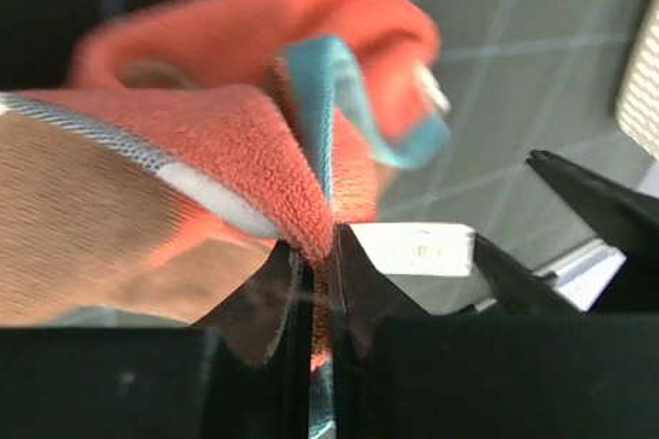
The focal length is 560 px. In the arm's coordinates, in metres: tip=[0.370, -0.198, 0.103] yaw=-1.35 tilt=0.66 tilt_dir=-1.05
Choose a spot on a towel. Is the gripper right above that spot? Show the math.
Towel: pixel (203, 138)
Going straight down, the gripper lands at: (190, 98)
Gap right in the picture ~ -0.022 m, ignoring height (the point only appears right of the landing spot because of the viewpoint)
Gap up in the picture ~ 0.031 m, ignoring height (the point only appears below the landing spot because of the viewpoint)
Picture right, in the arm's axes = (cos(yaw), sin(yaw)) = (cos(-1.35), sin(-1.35)) = (0.219, -0.976)
Picture up, in the arm's axes = (-sin(yaw), cos(yaw)) = (0.976, 0.219)
Move = gap right * picture right + gap up * picture up = -0.022 * (0.219, -0.976) + 0.031 * (0.976, 0.219) = (0.025, 0.028) m
Target = tip + move = (0.370, -0.198) + (0.025, 0.028) = (0.395, -0.170) m
Distance to move = sqrt(0.025**2 + 0.028**2) = 0.038 m
Lined up (within 0.02 m)? 0.038 >= 0.02, so no
